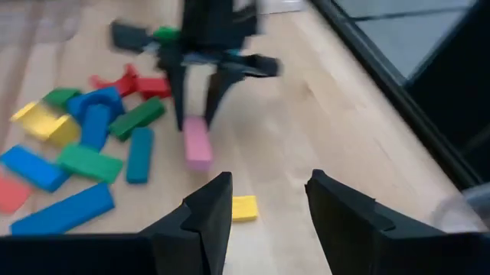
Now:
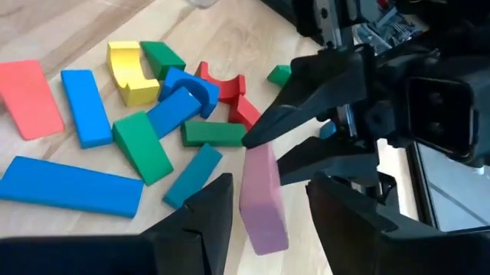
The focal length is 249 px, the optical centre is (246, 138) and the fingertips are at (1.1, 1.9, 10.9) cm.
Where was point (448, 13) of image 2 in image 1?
out of view
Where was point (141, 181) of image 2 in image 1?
[103, 183]
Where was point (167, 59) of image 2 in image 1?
[63, 97]
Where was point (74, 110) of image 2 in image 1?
[28, 175]
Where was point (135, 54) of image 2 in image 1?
[37, 109]
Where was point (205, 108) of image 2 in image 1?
[114, 107]
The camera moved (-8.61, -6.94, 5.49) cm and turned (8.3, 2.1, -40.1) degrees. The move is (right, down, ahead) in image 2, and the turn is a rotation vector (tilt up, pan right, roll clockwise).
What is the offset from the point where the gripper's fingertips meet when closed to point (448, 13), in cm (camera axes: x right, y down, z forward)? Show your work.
Same point in image 1: out of view, so can't triangulate
Depth ≈ 18.5 cm
Right of the camera = (x − centre x) × depth / focal length = (448 − 246) × 18.5 / 249 = 15.0 cm
Down from the camera = (y − centre y) × depth / focal length = (13 − 138) × 18.5 / 249 = -9.3 cm
Offset = (right, down, depth) − fingertips = (15.0, -9.3, 18.5) − (1.1, 1.9, 10.9) = (13.9, -11.2, 7.6) cm
Is that point where the fingertips would close? no
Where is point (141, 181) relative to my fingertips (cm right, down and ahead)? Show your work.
Same point in image 1: (103, 183)
Lens distortion: small
With the camera's turn undone = (103, 183) rotated by (-8.3, -2.1, 40.1) degrees = (83, 109)
Shift in y = 109 − 181 = -72 px
Pixels from centre = 109 − 138 = -29 px
Depth = (focal length × move down − pixels from centre × move ahead) / shift = (249 × (-6.94) − (-29) × 5.49) / (-72) = (-1728.06 − (-159.21)) / (-72) = -1568.85 / (-72) = 21.8 cm
Right of the camera = (x − centre x) × depth / focal length = (141 − 246) × 21.8 / 249 = -9.2 cm
Down from the camera = (y − centre y) × depth / focal length = (181 − 138) × 21.8 / 249 = 3.8 cm
Offset = (right, down, depth) − fingertips = (-9.2, 3.8, 21.8) − (1.1, 1.9, 10.9) = (-10.3, 1.9, 10.9) cm
Is that point where the fingertips would close? no
